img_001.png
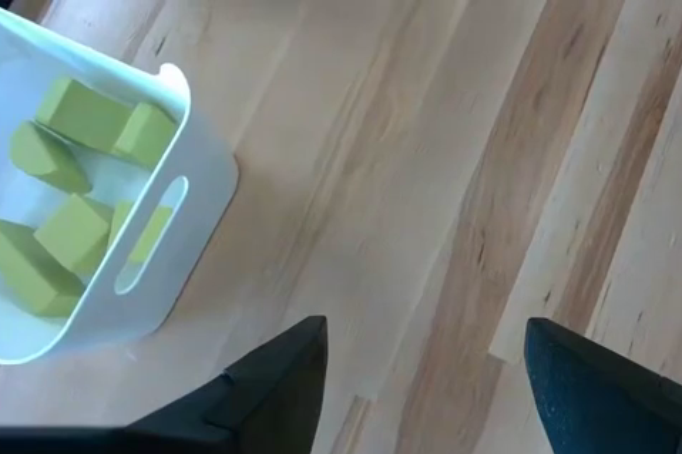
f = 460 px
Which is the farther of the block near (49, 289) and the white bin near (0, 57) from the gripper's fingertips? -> The white bin.
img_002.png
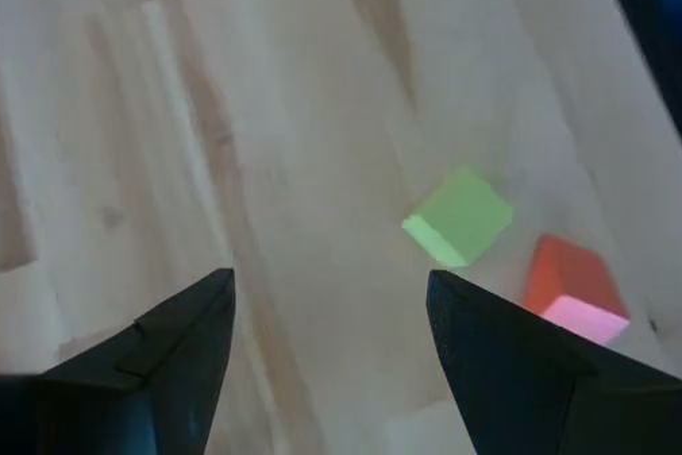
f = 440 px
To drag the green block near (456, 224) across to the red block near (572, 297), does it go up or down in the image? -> Down.
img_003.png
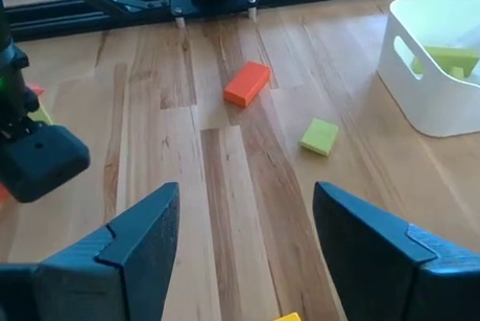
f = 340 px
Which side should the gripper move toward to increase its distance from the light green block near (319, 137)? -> Left.
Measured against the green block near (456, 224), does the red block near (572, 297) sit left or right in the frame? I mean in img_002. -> Right.
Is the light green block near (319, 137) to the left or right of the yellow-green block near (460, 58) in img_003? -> Left.
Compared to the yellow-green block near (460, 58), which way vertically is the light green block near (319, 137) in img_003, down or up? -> Down.
